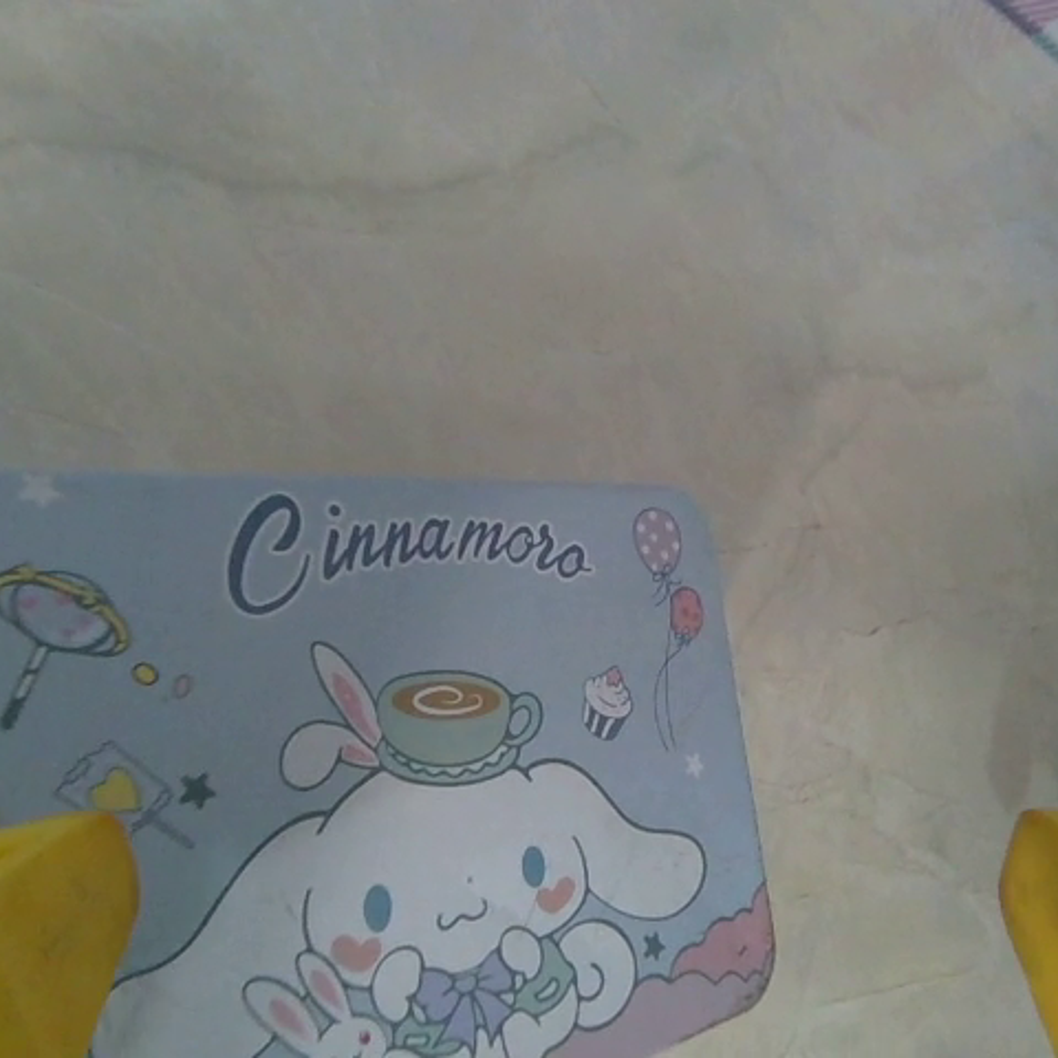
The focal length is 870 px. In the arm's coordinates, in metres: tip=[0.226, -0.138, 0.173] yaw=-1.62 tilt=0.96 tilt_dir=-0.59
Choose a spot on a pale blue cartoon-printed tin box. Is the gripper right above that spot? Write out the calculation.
Pale blue cartoon-printed tin box: at (408, 728)
Going straight down, the gripper lands at: (301, 845)
Offset right in the image ≈ 0.019 m
Offset up in the image ≈ 0.022 m
Image right, in the arm's axes = (cos(yaw), sin(yaw)) = (cos(-1.62), sin(-1.62)) = (-0.049, -0.999)
Image up, in the arm's axes = (-sin(yaw), cos(yaw)) = (0.999, -0.049)
Move = offset right × image right + offset up × image up = 0.019 × (-0.049, -0.999) + 0.022 × (0.999, -0.049) = (0.021, -0.020) m
New position = tip + move = (0.226, -0.138) + (0.021, -0.020) = (0.247, -0.158) m
Length of the move = √(0.021² + (-0.020)²) = 0.029 m
Lined up (within 0.02 m)? 0.029 ≥ 0.02, so no
